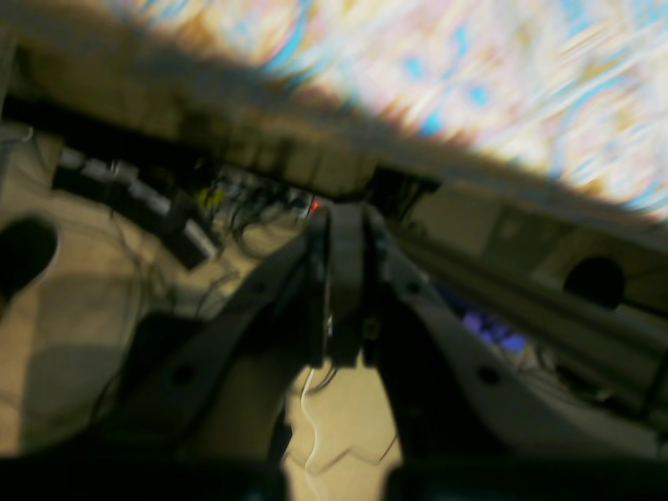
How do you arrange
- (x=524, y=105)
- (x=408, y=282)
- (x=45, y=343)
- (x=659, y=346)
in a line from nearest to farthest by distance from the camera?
(x=408, y=282)
(x=524, y=105)
(x=659, y=346)
(x=45, y=343)

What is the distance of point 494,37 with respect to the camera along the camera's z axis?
0.21 m

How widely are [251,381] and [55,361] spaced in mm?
1057

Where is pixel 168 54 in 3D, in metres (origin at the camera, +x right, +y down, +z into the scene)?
(-0.081, -0.096, 0.188)

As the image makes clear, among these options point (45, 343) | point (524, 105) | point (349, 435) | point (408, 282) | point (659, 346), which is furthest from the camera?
point (349, 435)

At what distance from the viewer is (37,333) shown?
87.1 centimetres

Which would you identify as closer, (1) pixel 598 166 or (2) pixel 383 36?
(2) pixel 383 36

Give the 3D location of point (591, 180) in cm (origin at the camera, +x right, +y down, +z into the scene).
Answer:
(16.6, -4.5, 23.9)

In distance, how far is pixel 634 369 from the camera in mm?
277

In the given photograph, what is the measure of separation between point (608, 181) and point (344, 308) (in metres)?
0.24

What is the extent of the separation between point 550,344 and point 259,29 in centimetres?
35.5

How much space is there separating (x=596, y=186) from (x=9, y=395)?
3.864 ft

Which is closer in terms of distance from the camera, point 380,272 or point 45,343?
point 380,272

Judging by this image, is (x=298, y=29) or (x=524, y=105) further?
(x=524, y=105)

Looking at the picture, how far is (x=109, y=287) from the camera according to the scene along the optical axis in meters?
0.89

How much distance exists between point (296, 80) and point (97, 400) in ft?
3.38

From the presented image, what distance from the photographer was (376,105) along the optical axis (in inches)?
7.89

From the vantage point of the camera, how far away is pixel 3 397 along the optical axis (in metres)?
0.87

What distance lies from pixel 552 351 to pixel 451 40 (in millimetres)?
298

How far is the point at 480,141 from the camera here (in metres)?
0.22

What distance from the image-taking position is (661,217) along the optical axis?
263 millimetres

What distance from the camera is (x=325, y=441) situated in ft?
3.81

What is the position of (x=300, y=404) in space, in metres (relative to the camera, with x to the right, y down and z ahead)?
(-0.097, 0.457, 1.116)
